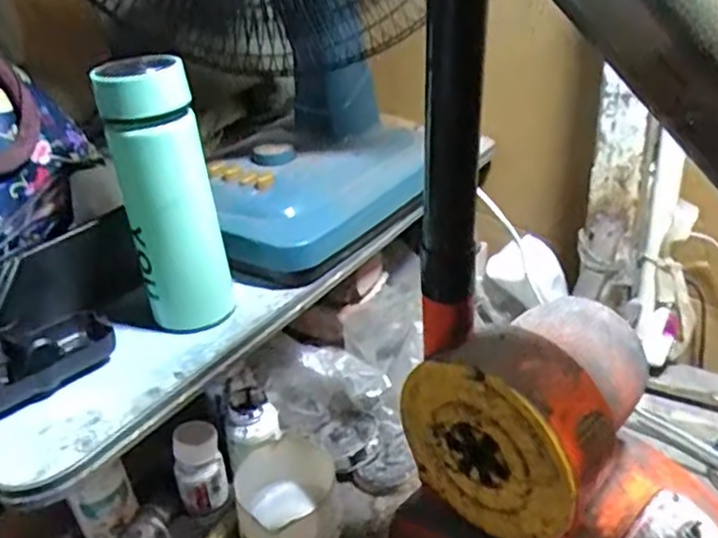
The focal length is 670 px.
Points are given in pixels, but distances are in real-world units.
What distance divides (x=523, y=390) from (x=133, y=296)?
35.3 centimetres

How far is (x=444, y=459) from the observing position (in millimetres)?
460

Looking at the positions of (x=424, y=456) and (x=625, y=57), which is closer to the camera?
(x=625, y=57)

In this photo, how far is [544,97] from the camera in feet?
2.818

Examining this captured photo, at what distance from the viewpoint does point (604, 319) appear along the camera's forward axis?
472 millimetres

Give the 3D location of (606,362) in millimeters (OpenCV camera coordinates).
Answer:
(164, 62, 444)

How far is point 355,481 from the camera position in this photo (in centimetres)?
61.7

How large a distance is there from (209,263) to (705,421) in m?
0.505

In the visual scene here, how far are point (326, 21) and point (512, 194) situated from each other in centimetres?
43.3

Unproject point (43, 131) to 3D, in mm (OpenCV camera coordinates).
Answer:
(-245, -107, 519)

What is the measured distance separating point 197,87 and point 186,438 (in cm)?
40.1

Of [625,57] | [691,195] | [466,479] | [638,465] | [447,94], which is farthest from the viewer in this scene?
[691,195]

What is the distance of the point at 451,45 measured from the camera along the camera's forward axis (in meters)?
0.352

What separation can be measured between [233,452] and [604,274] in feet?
1.340

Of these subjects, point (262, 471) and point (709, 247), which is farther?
point (709, 247)

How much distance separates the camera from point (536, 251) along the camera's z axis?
72.9cm

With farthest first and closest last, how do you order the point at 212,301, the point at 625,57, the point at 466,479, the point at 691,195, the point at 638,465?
the point at 691,195
the point at 212,301
the point at 638,465
the point at 466,479
the point at 625,57

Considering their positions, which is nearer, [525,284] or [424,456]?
[424,456]

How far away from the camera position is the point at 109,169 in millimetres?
531

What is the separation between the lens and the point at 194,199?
0.497m

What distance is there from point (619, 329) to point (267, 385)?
12.62 inches

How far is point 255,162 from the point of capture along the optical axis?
2.165 feet

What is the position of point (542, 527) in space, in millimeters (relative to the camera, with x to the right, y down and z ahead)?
(114, 160, 414)
